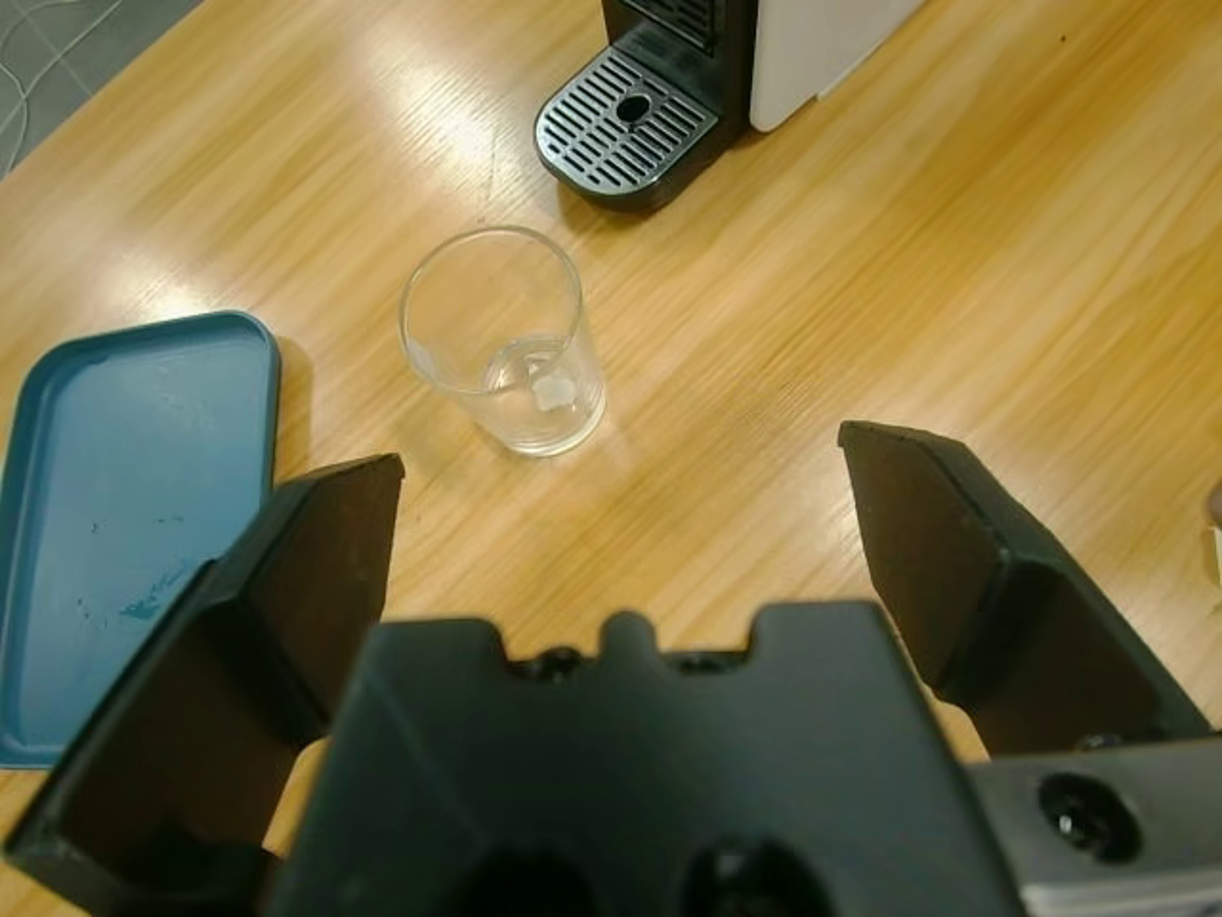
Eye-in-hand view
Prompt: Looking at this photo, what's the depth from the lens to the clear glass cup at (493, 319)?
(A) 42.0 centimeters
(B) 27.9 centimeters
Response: B

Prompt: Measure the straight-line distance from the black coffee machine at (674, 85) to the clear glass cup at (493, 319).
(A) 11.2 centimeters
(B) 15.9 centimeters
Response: B

